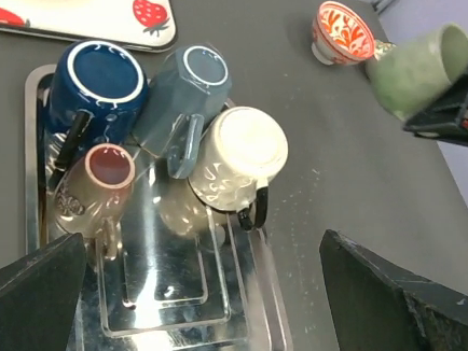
Question: Given the cream mug at (x=244, y=148), is the pale green ceramic mug at (x=416, y=70) left or right of it in the image?
Answer: right

Question: Which way, up or down in the image, would the pale green ceramic mug at (x=416, y=70) have to slide to end up at the shiny steel tray at (x=182, y=323)?
Answer: down

Question: Which way along the image's horizontal axis does the pale green ceramic mug at (x=416, y=70) need to go to meet the shiny steel tray at (x=182, y=323)? Reply with left or right.
Answer: left

Question: In image coordinates, must the pale green ceramic mug at (x=416, y=70) move up or down to reach the cream mug at (x=244, y=148)?
Answer: down

